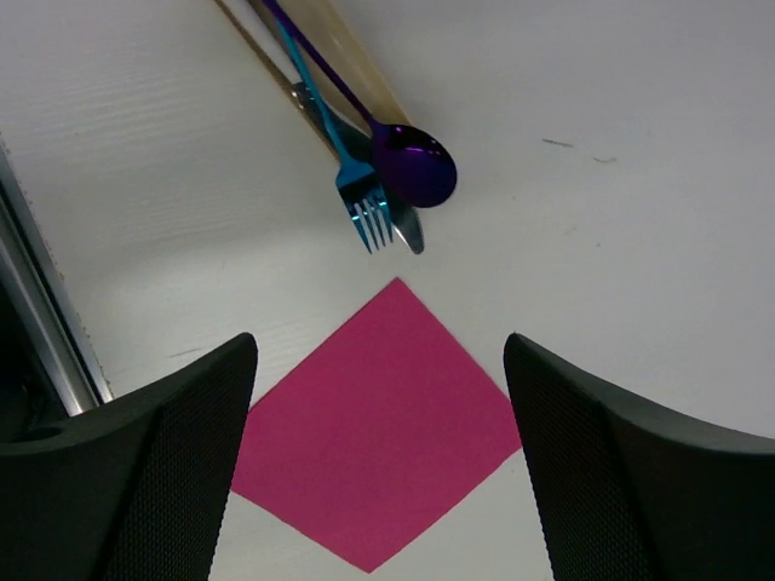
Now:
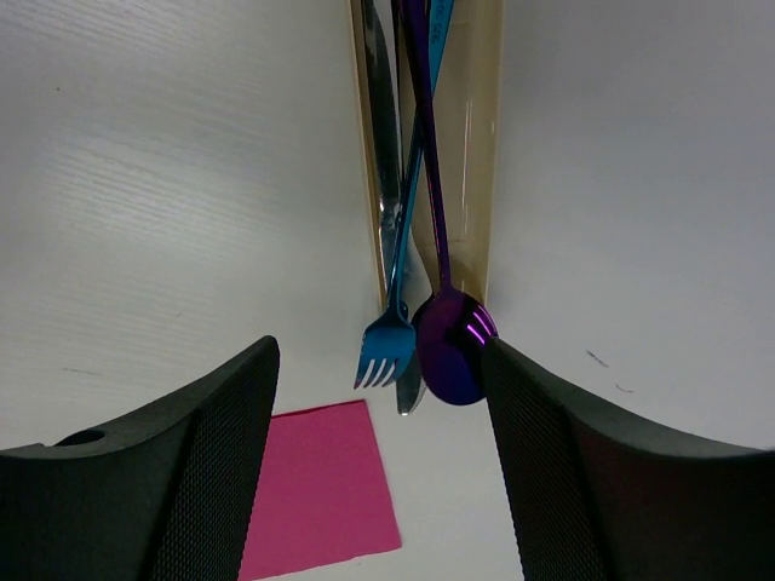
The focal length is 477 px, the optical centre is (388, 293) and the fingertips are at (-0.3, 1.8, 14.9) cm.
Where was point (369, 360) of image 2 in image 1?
[355, 210]
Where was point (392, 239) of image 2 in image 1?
[313, 107]
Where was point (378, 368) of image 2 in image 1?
[368, 216]
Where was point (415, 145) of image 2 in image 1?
[286, 36]
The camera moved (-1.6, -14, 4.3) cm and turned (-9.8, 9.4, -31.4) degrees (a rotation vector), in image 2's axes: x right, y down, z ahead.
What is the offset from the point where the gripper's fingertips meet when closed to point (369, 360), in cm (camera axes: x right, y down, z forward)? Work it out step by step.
In image 1: (355, 210)
Lens distortion: small
Without the rotation = (355, 210) rotated by (9.8, -9.4, 31.4) degrees = (350, 97)
Parallax in y = 97 - 360 = -263 px
Pixels from centre = 97 - 293 = -196 px
Depth = (focal length * move down - pixels from centre * move ahead) / parallax = (477 * (-14) - (-196) * 4.3) / (-263) = (-6678 - (-842.8)) / (-263) = -5835.2 / (-263) = 22.2 cm
Right of the camera = (x - centre x) * depth / focal length = (369 - 388) * 22.2 / 477 = -0.9 cm
Down from the camera = (y - centre y) * depth / focal length = (360 - 293) * 22.2 / 477 = 3.1 cm
From the fingertips = (right, down, depth) - fingertips = (-0.9, 3.1, 22.2) - (-0.3, 1.8, 14.9) = (-0.6, 1.3, 7.3) cm
Between the fingers? no
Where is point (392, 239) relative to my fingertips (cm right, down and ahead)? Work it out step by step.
In image 1: (313, 107)
Lens distortion: small
Without the rotation = (313, 107) rotated by (9.8, -9.4, 31.4) degrees = (370, -33)
Parallax in y = -33 - 239 = -272 px
Pixels from centre = -33 - 293 = -326 px
Depth = (focal length * move down - pixels from centre * move ahead) / parallax = (477 * (-14) - (-326) * 4.3) / (-272) = (-6678 - (-1401.8)) / (-272) = -5276.2 / (-272) = 19.4 cm
Right of the camera = (x - centre x) * depth / focal length = (392 - 388) * 19.4 / 477 = 0.2 cm
Down from the camera = (y - centre y) * depth / focal length = (239 - 293) * 19.4 / 477 = -2.2 cm
From the fingertips = (right, down, depth) - fingertips = (0.2, -2.2, 19.4) - (-0.3, 1.8, 14.9) = (0.5, -4.0, 4.5) cm
Between the fingers? no
